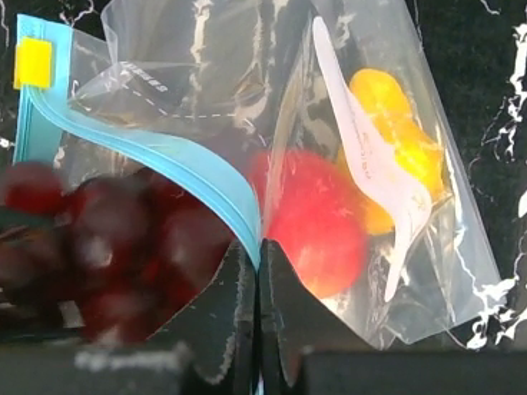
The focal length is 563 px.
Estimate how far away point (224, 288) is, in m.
0.106
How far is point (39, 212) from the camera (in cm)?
14.8
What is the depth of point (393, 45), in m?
0.328
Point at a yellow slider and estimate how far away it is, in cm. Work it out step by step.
Location: (32, 62)
Endpoints: (33, 37), (33, 86)
Span in pixels = 86 − 37 = 49 px
Physical span ≈ 1.4 cm
Distance from the camera = focal length × physical span ÷ span in pixels = 563 × 1.4 ÷ 49 = 16.1 cm
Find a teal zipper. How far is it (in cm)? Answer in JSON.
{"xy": [158, 152], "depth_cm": 12.9}
